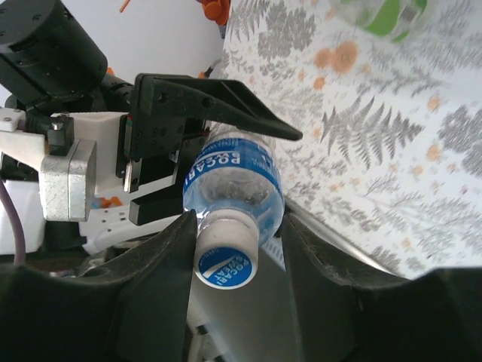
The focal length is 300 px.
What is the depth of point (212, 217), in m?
0.145
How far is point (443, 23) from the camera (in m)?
0.337
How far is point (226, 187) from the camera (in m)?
0.162
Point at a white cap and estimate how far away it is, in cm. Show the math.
Location: (227, 246)
Edge pixels: (225, 289), (228, 209)
Apparent size = √((228 - 225)² + (289 - 209)²) = 80 px
Physical size ≈ 3.7 cm
Depth = focal length × physical size / apparent size = 300 × 3.7 / 80 = 13.9 cm
